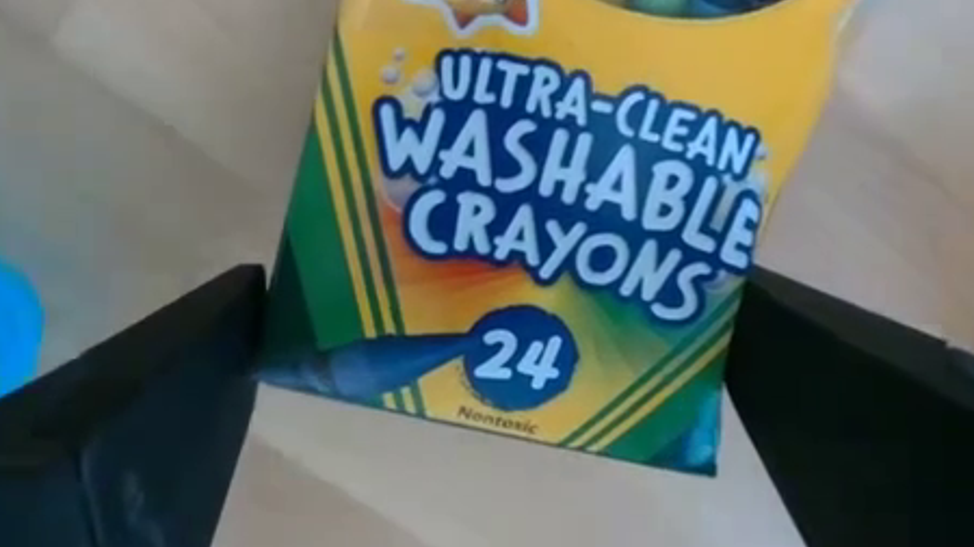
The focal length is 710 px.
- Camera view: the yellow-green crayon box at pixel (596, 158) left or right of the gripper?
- right
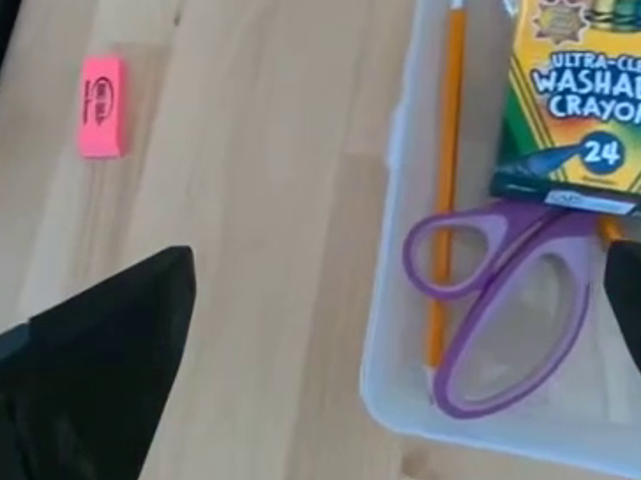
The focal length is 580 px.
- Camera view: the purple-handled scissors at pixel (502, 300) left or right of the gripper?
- right
